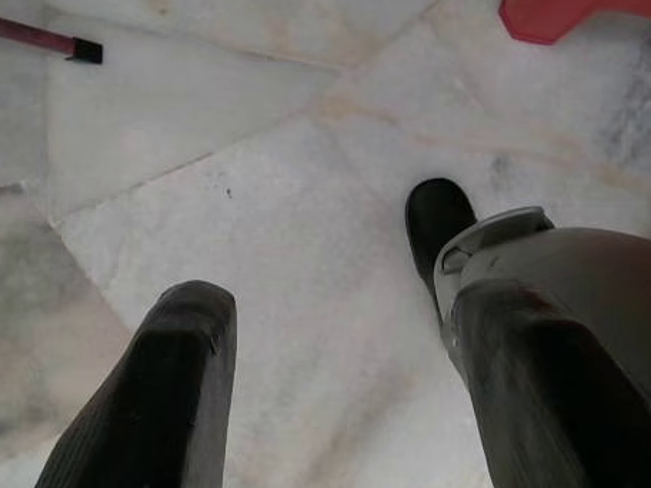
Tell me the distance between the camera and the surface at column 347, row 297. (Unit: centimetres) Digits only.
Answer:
63.4
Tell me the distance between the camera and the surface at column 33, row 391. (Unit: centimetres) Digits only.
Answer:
68.0
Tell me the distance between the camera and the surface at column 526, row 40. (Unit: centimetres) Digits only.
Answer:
59.6
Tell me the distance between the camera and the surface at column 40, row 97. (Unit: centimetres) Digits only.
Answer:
64.7
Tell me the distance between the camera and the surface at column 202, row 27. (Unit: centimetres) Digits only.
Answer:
62.4
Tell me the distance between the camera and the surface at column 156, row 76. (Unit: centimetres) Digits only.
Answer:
63.2
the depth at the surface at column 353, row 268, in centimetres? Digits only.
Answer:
63.2
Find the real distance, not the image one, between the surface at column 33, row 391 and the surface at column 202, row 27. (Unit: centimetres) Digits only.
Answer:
46.7
